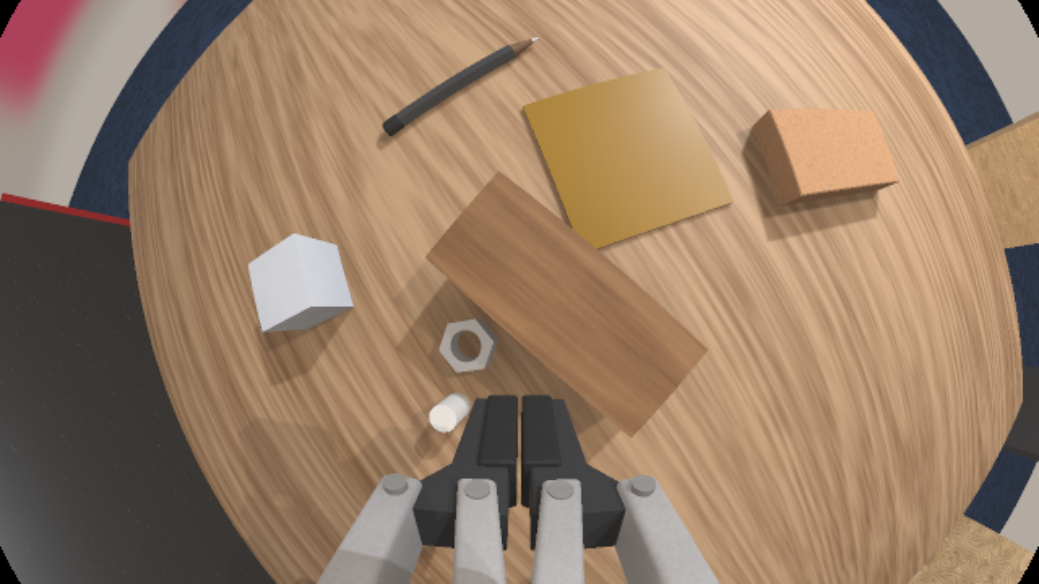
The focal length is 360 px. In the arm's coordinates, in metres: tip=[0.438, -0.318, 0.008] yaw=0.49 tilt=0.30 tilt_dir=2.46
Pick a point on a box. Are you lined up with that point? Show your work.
Box: pixel (823, 153)
Going straight down, the gripper lands at: (541, 362)
Error right in the image ~ 0.171 m
Error up in the image ~ 0.119 m
Image right, in the arm's axes = (cos(yaw), sin(yaw)) = (cos(0.49), sin(0.49)) = (0.882, 0.471)
Image up, in the arm's axes = (-sin(yaw), cos(yaw)) = (-0.471, 0.882)
Move = error right * image right + error up * image up = 0.171 * (0.882, 0.471) + 0.119 * (-0.471, 0.882) = (0.095, 0.185) m
Goal = tip + move = (0.438, -0.318) + (0.095, 0.185) = (0.533, -0.133) m
Distance to move = sqrt(0.095**2 + 0.185**2) = 0.208 m
Lined up (within 0.02 m)? 0.208 >= 0.02, so no
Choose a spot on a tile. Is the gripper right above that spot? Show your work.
Tile: pixel (627, 156)
Going straight down, the gripper lands at: (541, 362)
Error right in the image ~ 0.048 m
Error up in the image ~ 0.113 m
Image right, in the arm's axes = (cos(yaw), sin(yaw)) = (cos(0.49), sin(0.49)) = (0.882, 0.471)
Image up, in the arm's axes = (-sin(yaw), cos(yaw)) = (-0.471, 0.882)
Move = error right * image right + error up * image up = 0.048 * (0.882, 0.471) + 0.113 * (-0.471, 0.882) = (-0.011, 0.122) m
Goal = tip + move = (0.438, -0.318) + (-0.011, 0.122) = (0.427, -0.196) m
Distance to move = sqrt((-0.011)**2 + 0.122**2) = 0.122 m
Lined up (within 0.02 m)? 0.122 >= 0.02, so no
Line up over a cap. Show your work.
Cap: pixel (450, 412)
Going straight down, the gripper lands at: (541, 362)
Error right in the image ~ -0.043 m
Error up in the image ~ -0.023 m
Image right, in the arm's axes = (cos(yaw), sin(yaw)) = (cos(0.49), sin(0.49)) = (0.882, 0.471)
Image up, in the arm's axes = (-sin(yaw), cos(yaw)) = (-0.471, 0.882)
Move = error right * image right + error up * image up = -0.043 * (0.882, 0.471) + (-0.023) * (-0.471, 0.882) = (-0.027, -0.041) m
Goal = tip + move = (0.438, -0.318) + (-0.027, -0.041) = (0.411, -0.359) m
Distance to move = sqrt((-0.027)**2 + (-0.041)**2) = 0.049 m
Lined up already (within 0.02 m)? 0.049 >= 0.02, so no
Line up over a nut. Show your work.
Nut: pixel (453, 347)
Going straight down, the gripper lands at: (541, 362)
Error right in the image ~ -0.046 m
Error up in the image ~ 0.007 m
Image right, in the arm's axes = (cos(yaw), sin(yaw)) = (cos(0.49), sin(0.49)) = (0.882, 0.471)
Image up, in the arm's axes = (-sin(yaw), cos(yaw)) = (-0.471, 0.882)
Move = error right * image right + error up * image up = -0.046 * (0.882, 0.471) + 0.007 * (-0.471, 0.882) = (-0.044, -0.015) m
Goal = tip + move = (0.438, -0.318) + (-0.044, -0.015) = (0.394, -0.333) m
Distance to move = sqrt((-0.044)**2 + (-0.015)**2) = 0.046 m
Lined up already (within 0.02 m)? 0.046 >= 0.02, so no
